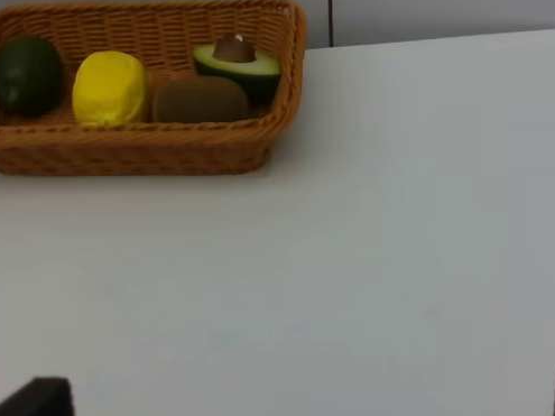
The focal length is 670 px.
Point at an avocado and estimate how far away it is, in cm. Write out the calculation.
Position in the image: (27, 72)
Edge pixels: (27, 36), (27, 116)
Size in pixels = 116 - 36 = 80 px
True size ≈ 7.2 cm
Distance = focal length · true size / size in pixels = 670 · 7.2 / 80 = 60.3 cm
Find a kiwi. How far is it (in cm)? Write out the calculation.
Position in the image: (196, 100)
Edge pixels: (154, 99), (247, 99)
Size in pixels = 247 - 154 = 93 px
True size ≈ 7.6 cm
Distance = focal length · true size / size in pixels = 670 · 7.6 / 93 = 54.8 cm
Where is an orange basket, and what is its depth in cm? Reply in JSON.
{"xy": [162, 33], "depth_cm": 64.9}
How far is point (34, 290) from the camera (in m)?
0.497
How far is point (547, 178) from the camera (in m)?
0.532
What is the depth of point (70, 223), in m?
0.540
